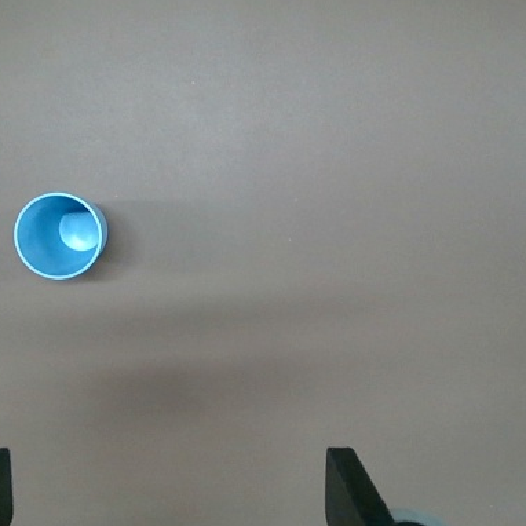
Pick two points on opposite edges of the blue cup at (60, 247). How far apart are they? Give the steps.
True size ~ 8.6 cm
Edges: (60, 193), (60, 278)
Apparent size = 278 - 193 = 85 px
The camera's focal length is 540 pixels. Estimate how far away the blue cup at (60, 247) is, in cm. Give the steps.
Depth = focal length * true size / apparent size = 540 * 8.6 / 85 = 54.6 cm
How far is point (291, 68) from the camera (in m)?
0.56
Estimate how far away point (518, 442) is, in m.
0.64
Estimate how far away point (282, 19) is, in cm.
55.7
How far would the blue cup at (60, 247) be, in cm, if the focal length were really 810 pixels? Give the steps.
Depth = focal length * true size / apparent size = 810 * 8.6 / 85 = 82.0 cm
